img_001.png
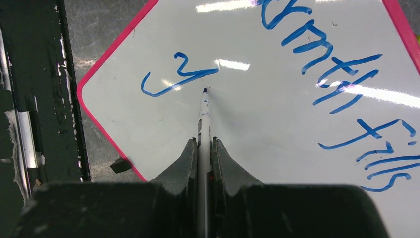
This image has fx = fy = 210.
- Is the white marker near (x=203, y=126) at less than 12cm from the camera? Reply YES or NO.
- NO
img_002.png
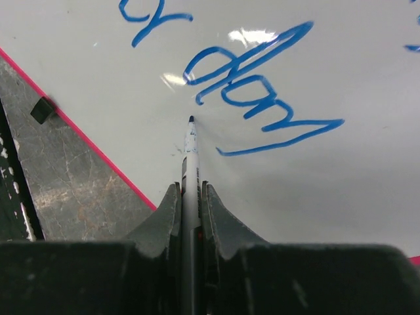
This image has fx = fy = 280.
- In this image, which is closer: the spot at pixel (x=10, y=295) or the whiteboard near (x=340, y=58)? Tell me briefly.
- The closer one is the spot at pixel (x=10, y=295).
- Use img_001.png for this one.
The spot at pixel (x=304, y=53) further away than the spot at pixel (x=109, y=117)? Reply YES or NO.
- NO
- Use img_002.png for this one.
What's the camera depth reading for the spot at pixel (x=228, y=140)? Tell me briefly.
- Looks like 18.5cm.
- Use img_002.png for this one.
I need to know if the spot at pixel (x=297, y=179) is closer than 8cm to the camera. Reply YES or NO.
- NO
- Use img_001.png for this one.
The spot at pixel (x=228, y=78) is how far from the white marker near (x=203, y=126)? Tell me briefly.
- ~5.1cm
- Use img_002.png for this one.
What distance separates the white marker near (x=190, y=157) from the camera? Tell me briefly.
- Estimated at 15.4cm.
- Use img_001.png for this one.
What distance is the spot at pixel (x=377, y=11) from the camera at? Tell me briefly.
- Its depth is about 12.8cm.
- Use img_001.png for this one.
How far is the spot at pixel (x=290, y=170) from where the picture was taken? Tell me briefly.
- It's about 19.2cm away.
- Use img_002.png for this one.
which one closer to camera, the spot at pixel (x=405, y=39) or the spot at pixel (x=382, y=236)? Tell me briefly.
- It's the spot at pixel (x=405, y=39).
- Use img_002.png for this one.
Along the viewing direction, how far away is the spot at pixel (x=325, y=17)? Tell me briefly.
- I'd estimate 13.0cm.
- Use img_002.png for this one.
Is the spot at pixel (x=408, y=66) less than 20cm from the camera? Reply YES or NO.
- YES
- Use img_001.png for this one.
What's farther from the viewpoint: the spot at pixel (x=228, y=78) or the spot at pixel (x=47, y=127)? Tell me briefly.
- The more distant is the spot at pixel (x=47, y=127).
